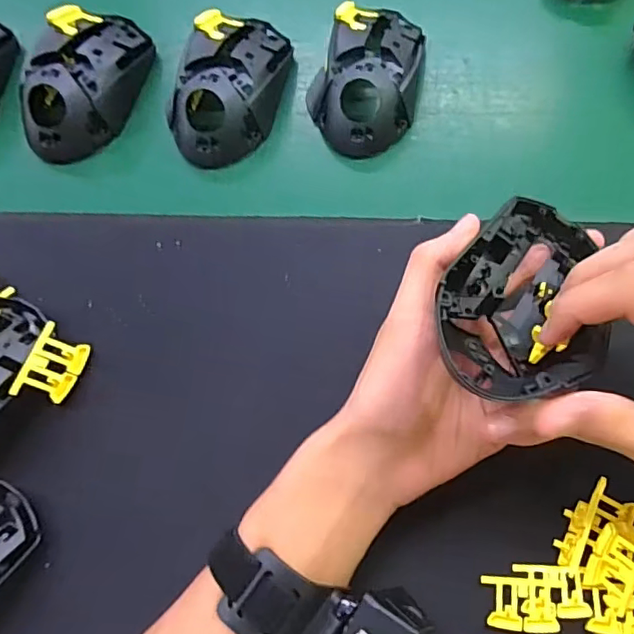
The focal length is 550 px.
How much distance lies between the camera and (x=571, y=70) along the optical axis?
1.316 ft

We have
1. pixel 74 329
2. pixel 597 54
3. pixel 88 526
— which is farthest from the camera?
pixel 597 54

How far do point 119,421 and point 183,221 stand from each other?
13.1 cm

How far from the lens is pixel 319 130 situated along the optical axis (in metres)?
0.413

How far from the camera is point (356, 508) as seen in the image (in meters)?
0.250

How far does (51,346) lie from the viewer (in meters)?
0.353

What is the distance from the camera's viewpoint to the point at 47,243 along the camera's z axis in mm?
402

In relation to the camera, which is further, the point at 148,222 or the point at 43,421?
the point at 148,222

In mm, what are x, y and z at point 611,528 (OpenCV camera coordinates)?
(152, 108, 252)

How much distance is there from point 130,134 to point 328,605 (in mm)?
345

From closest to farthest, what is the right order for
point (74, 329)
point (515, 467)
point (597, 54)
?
point (515, 467) < point (74, 329) < point (597, 54)

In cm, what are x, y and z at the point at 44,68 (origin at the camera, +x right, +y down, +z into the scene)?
(-16.8, -15.6, 42.1)

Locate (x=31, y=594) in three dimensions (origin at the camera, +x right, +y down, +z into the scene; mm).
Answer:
(-149, 151, 315)

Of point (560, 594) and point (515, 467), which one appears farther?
point (515, 467)

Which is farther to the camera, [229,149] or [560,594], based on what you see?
[229,149]

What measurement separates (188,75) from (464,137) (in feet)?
0.606

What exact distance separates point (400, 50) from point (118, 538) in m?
0.356

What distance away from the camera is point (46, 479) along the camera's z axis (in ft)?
1.097

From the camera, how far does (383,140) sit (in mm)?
392

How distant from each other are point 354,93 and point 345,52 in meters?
0.027

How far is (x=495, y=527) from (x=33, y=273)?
0.326 metres

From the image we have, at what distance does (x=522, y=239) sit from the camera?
0.270 meters

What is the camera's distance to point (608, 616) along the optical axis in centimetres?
24.7
